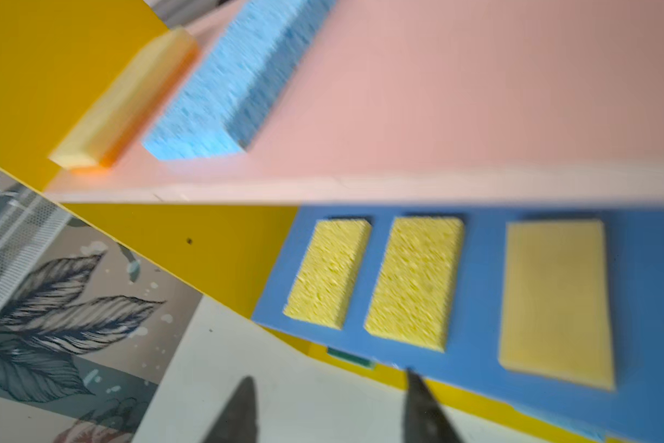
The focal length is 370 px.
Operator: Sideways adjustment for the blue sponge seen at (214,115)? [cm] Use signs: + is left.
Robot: +5.1
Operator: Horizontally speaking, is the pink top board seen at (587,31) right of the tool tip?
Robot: yes
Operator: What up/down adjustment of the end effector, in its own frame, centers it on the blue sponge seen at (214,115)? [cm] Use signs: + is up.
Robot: +4.2
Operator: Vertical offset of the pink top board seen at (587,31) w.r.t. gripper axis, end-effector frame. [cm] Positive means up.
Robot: +7.9
